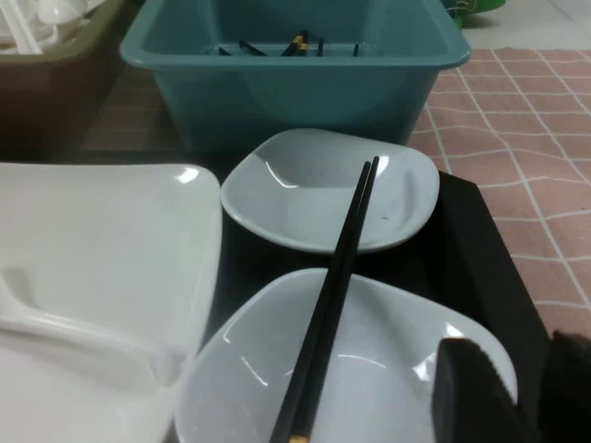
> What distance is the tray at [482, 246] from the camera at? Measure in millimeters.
313 millimeters
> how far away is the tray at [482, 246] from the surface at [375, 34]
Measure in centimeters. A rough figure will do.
36 centimeters
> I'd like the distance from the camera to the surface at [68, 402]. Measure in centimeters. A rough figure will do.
26 centimeters
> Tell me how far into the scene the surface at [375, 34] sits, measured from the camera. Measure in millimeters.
598 millimeters
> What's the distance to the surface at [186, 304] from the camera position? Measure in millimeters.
307 millimeters
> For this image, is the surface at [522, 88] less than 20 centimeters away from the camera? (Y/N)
N
